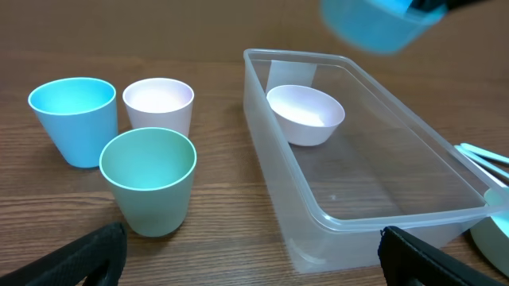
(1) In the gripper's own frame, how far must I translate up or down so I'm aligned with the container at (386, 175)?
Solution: down: 12.2 centimetres
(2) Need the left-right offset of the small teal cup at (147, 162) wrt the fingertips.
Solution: left: 10.9 centimetres
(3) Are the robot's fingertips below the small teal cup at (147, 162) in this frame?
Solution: yes
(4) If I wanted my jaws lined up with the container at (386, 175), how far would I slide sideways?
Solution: right: 17.8 centimetres
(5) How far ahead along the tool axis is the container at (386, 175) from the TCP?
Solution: 22.5 centimetres
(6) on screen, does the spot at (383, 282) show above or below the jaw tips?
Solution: below
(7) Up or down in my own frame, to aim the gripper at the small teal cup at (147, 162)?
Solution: down
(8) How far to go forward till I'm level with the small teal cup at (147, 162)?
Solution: 15.5 centimetres
